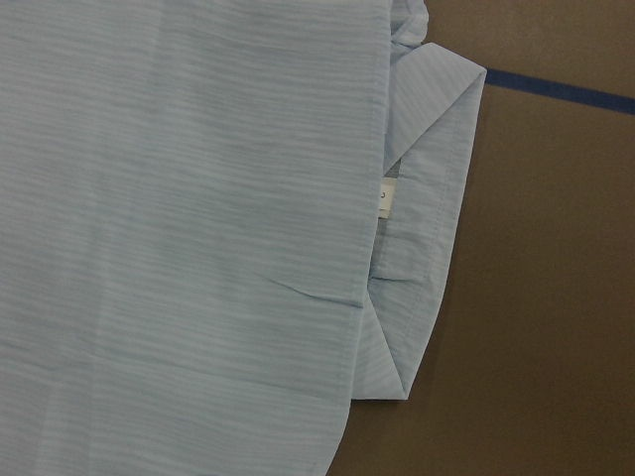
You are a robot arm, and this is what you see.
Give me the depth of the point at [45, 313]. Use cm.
28.2 centimetres.
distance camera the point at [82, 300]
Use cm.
28.2 centimetres.
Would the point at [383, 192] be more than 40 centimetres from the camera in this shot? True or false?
False.
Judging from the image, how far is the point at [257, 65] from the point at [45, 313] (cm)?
20.2 centimetres.
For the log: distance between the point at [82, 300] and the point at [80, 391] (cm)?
5.4 centimetres.
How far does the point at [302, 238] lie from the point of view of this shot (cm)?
27.9 centimetres.
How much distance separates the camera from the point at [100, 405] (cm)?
27.6 centimetres.
